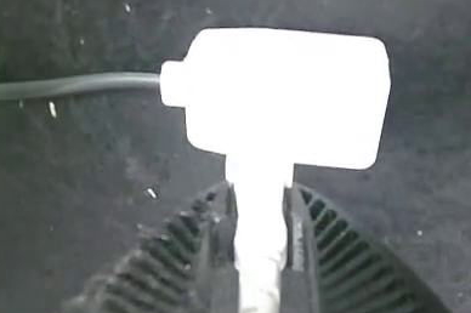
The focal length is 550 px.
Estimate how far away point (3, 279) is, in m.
0.199
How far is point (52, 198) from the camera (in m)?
0.176
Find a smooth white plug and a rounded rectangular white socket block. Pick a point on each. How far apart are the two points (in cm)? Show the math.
Smooth white plug: at (259, 267), depth: about 11.8 cm
Rounded rectangular white socket block: at (287, 97), depth: about 12.5 cm
Offset across the image: about 3.7 cm
Depth offset = 12.5 - 11.8 = 0.7 cm
Total distance = sqrt(offset across the image^2 + depth offset^2) = sqrt(3.7^2 + 0.7^2) = 3.8 cm
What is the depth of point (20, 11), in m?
0.141
